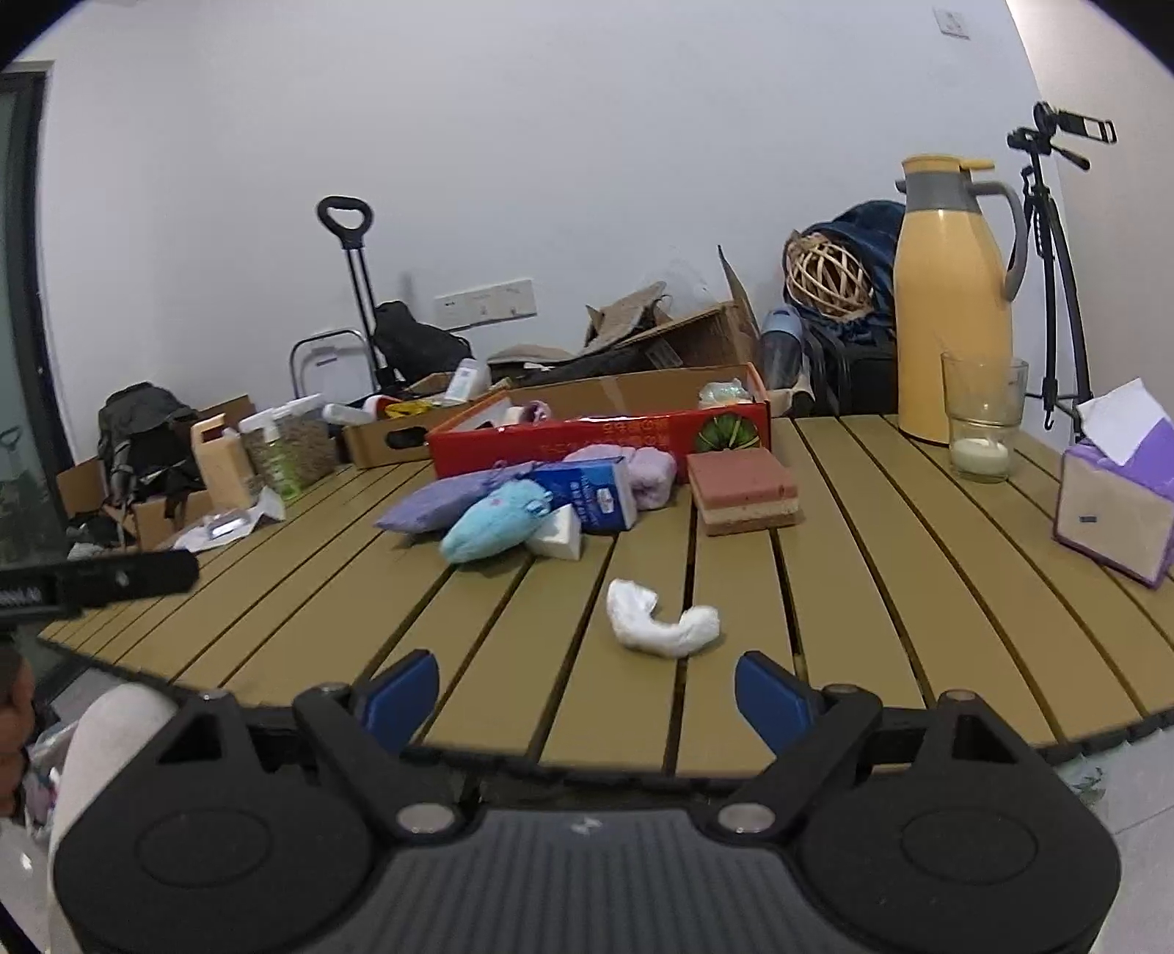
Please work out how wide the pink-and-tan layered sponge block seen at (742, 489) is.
7.5 cm
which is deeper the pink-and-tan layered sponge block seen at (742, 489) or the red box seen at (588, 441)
the red box
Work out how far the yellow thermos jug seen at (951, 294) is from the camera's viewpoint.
40.7 cm
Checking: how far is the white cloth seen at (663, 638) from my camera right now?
26.8 cm
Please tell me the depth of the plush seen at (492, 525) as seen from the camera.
37.3 cm
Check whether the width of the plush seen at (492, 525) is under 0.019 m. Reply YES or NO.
NO
